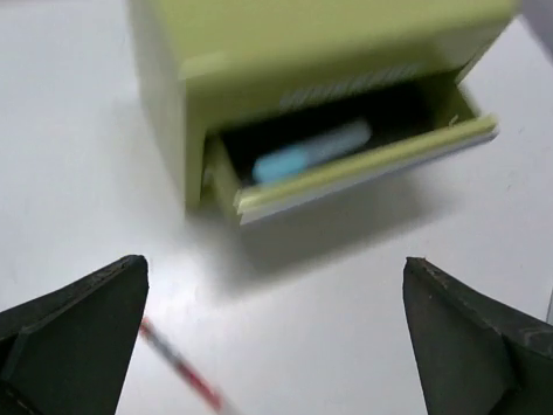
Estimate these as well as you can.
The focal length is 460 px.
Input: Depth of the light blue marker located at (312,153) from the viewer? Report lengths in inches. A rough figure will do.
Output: About 16 in.
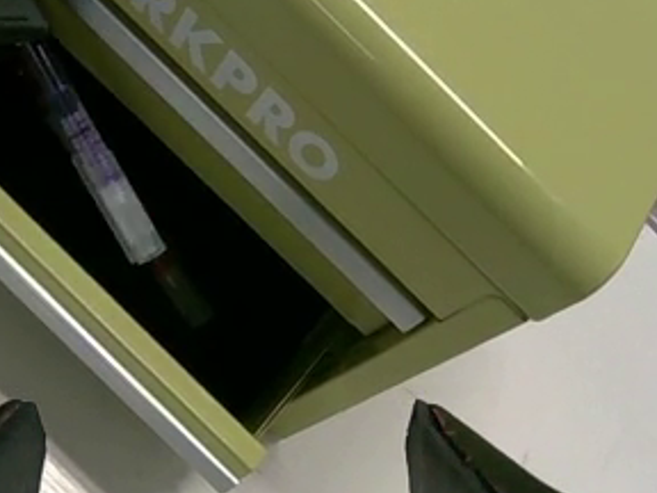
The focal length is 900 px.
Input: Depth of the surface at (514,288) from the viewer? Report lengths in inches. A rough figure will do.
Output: About 11 in.
